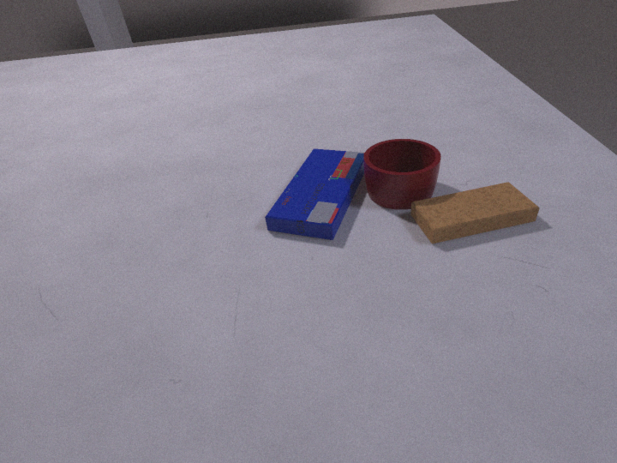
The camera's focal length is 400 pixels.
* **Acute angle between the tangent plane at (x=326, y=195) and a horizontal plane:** 0 degrees
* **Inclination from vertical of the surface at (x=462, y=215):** 90 degrees
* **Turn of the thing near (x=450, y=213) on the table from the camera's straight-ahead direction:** 83 degrees
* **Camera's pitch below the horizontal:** 38 degrees
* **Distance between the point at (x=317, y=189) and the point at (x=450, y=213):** 3.5 inches
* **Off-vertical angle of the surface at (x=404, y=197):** 7 degrees
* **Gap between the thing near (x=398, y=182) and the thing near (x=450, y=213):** 0.2 inches
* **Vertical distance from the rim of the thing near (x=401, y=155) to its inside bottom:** 0.9 inches
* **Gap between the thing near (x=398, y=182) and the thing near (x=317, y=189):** 0.2 inches
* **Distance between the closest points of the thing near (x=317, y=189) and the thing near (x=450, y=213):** 1.7 inches
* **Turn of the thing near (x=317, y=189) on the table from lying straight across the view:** 70 degrees
